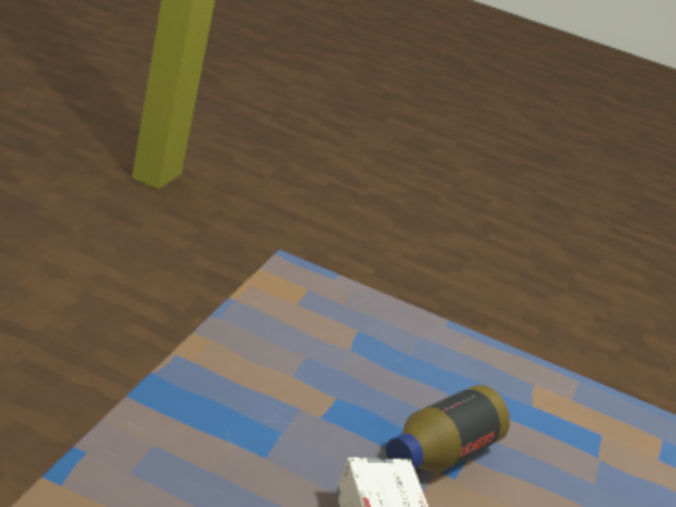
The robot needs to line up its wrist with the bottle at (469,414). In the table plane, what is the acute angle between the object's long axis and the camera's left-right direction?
Around 43 deg.

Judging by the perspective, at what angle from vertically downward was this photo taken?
Around 61 deg.

